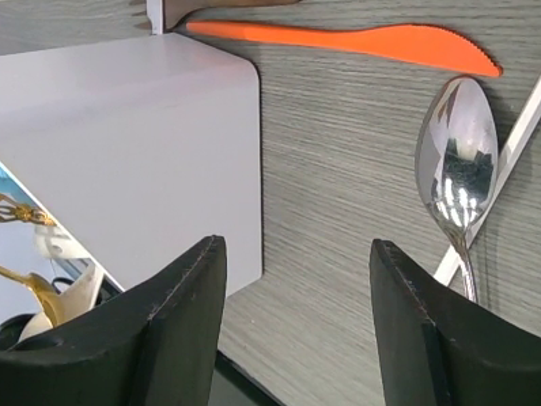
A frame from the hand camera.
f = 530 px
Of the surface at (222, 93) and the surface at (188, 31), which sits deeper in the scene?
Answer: The surface at (188, 31)
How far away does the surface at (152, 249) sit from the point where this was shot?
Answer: Approx. 269 mm
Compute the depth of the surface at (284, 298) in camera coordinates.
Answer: Approx. 328 mm
